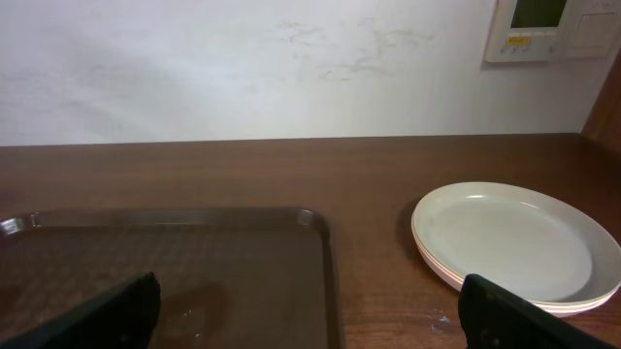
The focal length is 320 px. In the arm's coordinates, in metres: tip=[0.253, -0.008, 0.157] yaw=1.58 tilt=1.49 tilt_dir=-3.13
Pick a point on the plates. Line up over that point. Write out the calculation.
Plates: pixel (505, 243)
Going straight down, the gripper lands: below the picture
Error right in the picture ≈ 0.209 m
Error up in the picture ≈ 0.194 m
Picture right, in the arm's axes = (cos(yaw), sin(yaw)) = (cos(1.58), sin(1.58)) = (-0.009, 1.000)
Picture up, in the arm's axes = (-sin(yaw), cos(yaw)) = (-1.000, -0.009)
Move = error right * picture right + error up * picture up = 0.209 * (-0.009, 1.000) + 0.194 * (-1.000, -0.009) = (-0.196, 0.207) m
New position = tip + move = (0.253, -0.008) + (-0.196, 0.207) = (0.057, 0.199) m
Length of the move = sqrt((-0.196)^2 + 0.207^2) = 0.285 m
Already lined up (within 0.02 m)? 0.285 >= 0.02, so no
